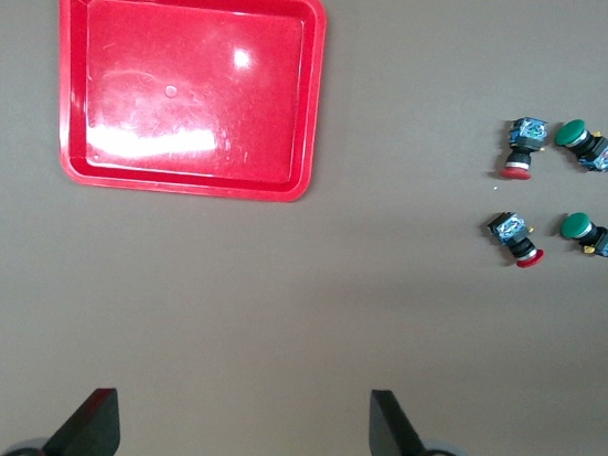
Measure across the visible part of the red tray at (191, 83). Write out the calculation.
Actual size ≈ 33.3 cm
Edge pixels: (59, 75), (317, 97)
Size in pixels = sqrt((317 - 59)^2 + (97 - 75)^2) = 259 px
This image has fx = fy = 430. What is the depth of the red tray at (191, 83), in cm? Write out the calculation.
Distance = focal length * actual size / size in pixels = 430 * 33.3 / 259 = 55.3 cm
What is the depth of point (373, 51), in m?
0.57
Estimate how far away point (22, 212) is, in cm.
60.2
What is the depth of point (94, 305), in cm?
63.0
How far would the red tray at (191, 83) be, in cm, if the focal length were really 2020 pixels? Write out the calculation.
Distance = focal length * actual size / size in pixels = 2020 * 33.3 / 259 = 259.7 cm
